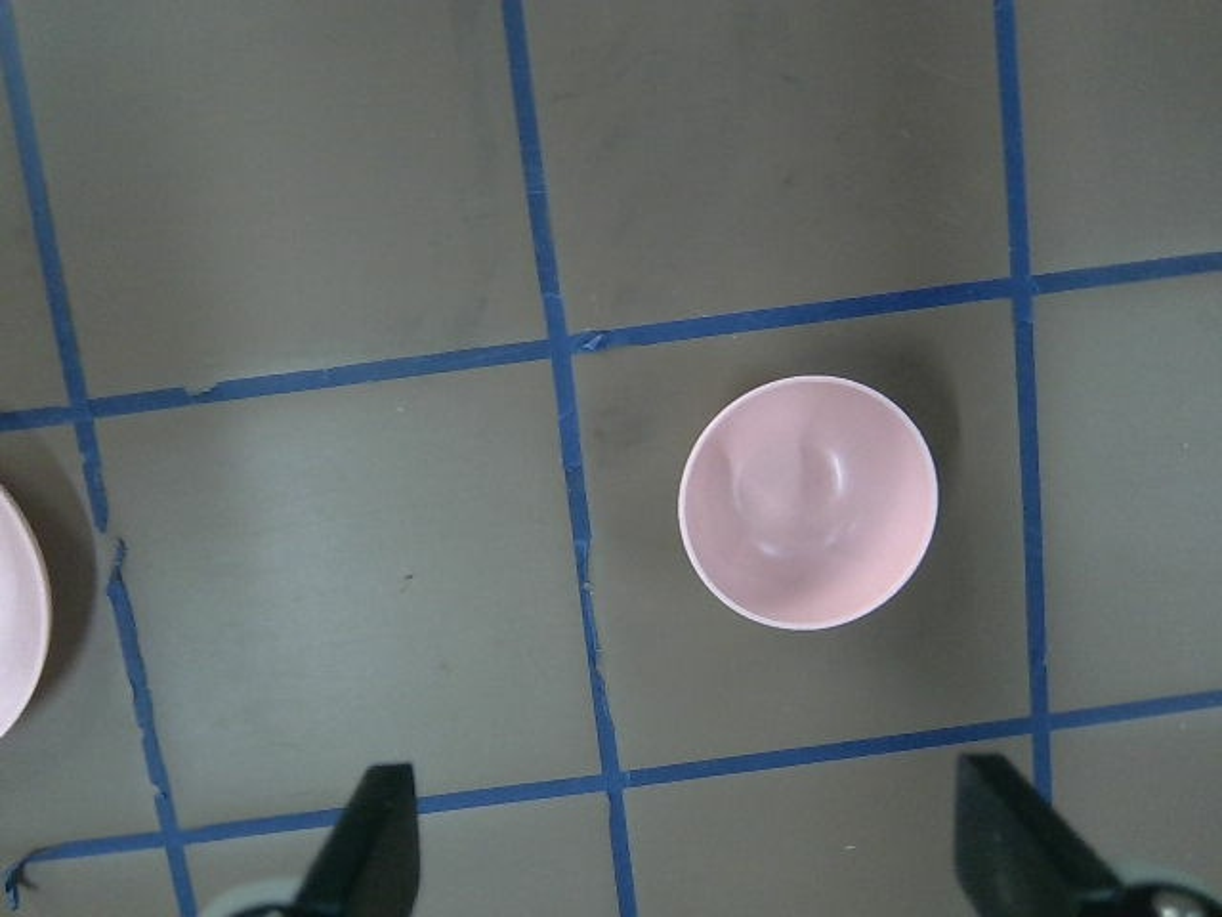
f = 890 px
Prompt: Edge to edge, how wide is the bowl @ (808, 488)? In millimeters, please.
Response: approx. 119 mm

